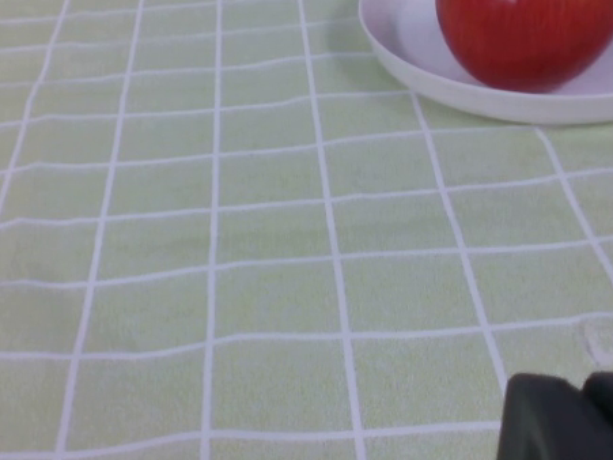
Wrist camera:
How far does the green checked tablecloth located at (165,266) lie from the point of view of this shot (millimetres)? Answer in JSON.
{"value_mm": 313}
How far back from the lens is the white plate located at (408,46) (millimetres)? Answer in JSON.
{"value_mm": 425}
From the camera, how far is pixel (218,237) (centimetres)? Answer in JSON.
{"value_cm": 32.4}
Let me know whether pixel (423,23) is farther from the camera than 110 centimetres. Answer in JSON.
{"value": false}
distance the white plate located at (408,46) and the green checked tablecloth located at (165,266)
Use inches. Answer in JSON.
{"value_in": 7.4}
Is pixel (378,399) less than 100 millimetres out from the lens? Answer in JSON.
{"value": false}
